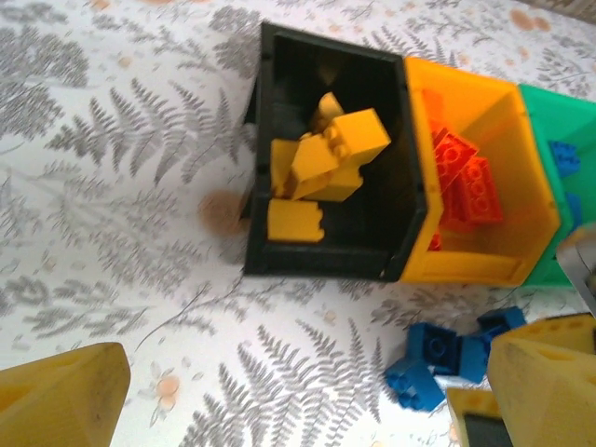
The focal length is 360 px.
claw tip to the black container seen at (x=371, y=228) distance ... 22 cm
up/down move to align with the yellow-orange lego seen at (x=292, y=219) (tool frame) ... down by 4 cm
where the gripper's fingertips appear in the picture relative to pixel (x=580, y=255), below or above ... below
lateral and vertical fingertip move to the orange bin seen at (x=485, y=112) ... right by 18 cm and up by 2 cm
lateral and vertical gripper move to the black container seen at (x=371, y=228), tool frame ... right by 6 cm and down by 7 cm
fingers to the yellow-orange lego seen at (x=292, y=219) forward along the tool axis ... 17 cm
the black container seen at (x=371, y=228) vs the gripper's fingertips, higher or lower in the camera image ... higher
